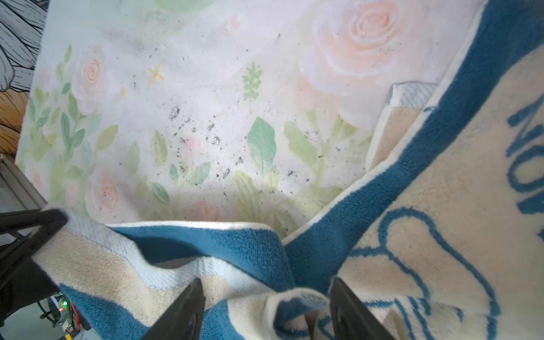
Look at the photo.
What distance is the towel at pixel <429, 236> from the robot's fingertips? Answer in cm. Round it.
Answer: 11
